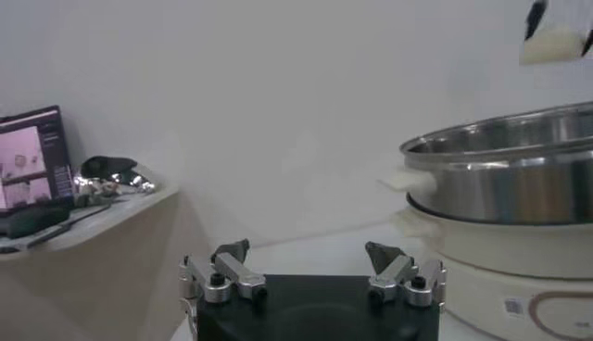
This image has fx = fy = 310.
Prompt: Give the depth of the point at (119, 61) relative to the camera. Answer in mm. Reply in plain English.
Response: The depth of the point at (119, 61) is 722 millimetres.

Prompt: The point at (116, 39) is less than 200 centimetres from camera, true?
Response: Yes

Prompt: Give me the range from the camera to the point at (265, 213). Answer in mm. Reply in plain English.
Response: Relative to the camera, the point at (265, 213) sits at a depth of 767 millimetres.

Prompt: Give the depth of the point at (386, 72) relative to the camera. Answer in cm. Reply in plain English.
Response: The point at (386, 72) is at a depth of 69.6 centimetres.

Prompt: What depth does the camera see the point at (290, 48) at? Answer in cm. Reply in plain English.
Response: The depth of the point at (290, 48) is 69.8 centimetres.

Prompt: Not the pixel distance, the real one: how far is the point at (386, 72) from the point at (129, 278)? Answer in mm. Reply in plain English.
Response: Measured point to point, the point at (386, 72) and the point at (129, 278) are 848 millimetres apart.

